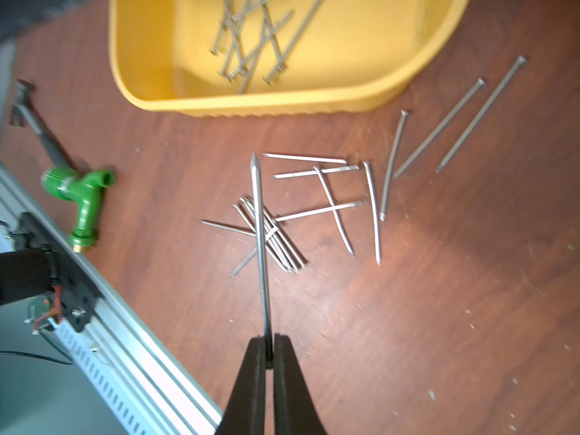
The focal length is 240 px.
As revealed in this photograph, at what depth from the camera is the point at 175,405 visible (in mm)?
272

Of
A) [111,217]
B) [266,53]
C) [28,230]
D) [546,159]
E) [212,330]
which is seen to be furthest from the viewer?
[28,230]

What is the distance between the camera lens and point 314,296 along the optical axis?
0.692 ft

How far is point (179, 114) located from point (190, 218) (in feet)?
0.326

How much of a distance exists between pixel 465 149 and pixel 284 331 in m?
0.191

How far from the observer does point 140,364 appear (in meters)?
0.289

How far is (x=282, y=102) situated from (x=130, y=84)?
0.138 m

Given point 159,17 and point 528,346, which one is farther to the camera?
point 159,17

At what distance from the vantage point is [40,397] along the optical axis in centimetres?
35.7

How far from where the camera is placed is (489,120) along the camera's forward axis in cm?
16.6

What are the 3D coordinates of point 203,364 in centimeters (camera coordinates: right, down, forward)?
(-9.3, 14.6, 25.6)

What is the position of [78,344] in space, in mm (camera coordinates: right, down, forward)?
(-296, 166, 319)

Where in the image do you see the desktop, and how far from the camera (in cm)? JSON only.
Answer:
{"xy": [424, 319], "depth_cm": 18.8}

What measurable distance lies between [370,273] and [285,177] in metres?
0.100

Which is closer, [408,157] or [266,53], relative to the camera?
[408,157]

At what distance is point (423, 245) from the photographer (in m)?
0.184

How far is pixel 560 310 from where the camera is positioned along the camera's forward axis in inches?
6.49

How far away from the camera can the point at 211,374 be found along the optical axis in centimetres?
25.4
